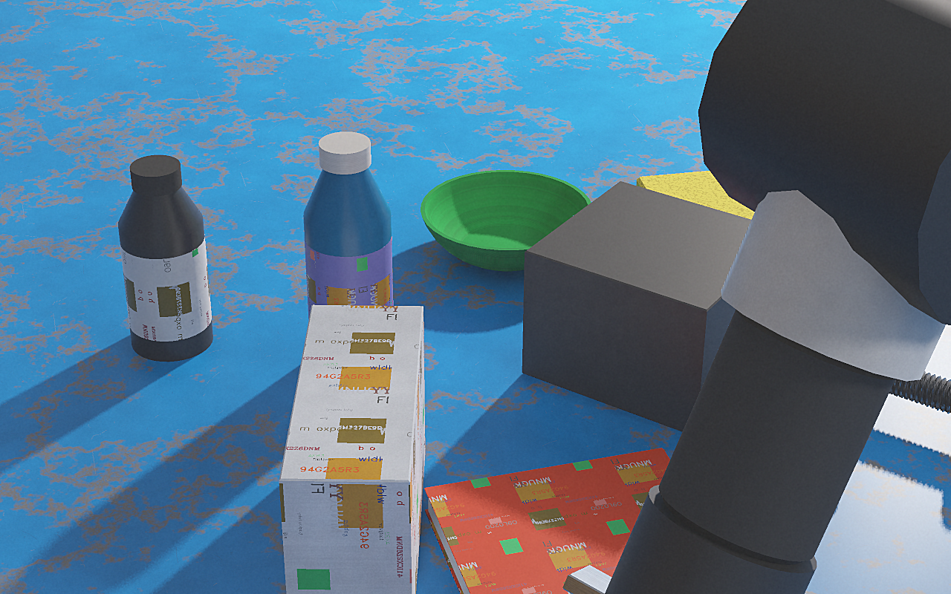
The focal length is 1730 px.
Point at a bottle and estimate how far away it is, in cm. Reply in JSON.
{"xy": [164, 264], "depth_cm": 104.0}
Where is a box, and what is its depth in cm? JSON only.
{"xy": [631, 301], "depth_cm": 99.0}
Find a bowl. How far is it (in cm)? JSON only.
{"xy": [498, 214], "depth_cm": 122.6}
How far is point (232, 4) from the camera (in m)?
1.60
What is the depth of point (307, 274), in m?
1.03
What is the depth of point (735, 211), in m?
1.18
